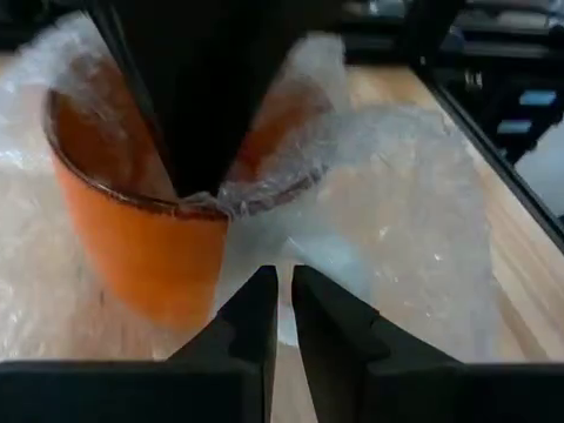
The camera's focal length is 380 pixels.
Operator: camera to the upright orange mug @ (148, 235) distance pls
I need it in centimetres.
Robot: Approximately 10.6 centimetres.
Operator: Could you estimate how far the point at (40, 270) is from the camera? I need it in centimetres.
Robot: About 18.5 centimetres from the camera.
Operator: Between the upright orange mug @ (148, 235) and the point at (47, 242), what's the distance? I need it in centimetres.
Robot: Roughly 12.7 centimetres.
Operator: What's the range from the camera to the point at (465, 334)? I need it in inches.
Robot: It's roughly 8.1 inches from the lens.
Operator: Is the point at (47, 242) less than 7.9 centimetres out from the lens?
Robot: No.
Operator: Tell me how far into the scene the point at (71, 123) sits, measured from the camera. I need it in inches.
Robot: 4.8 inches or so.
